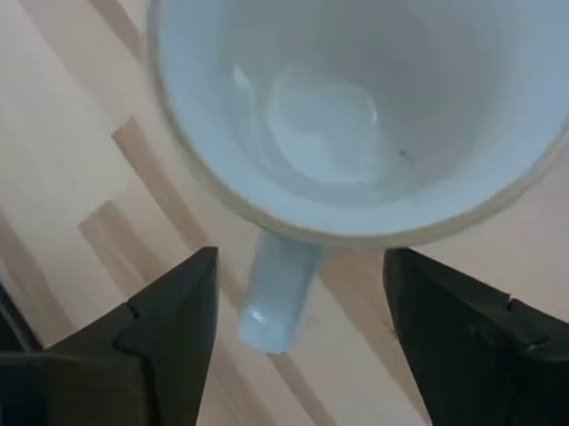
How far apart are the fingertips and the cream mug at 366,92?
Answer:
106 mm.
